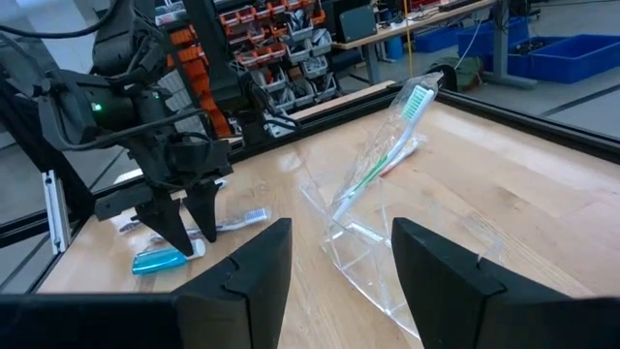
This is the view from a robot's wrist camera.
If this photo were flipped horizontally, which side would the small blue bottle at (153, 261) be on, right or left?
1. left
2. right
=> 2
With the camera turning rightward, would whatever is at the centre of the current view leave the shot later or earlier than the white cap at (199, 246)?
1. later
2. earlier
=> 1
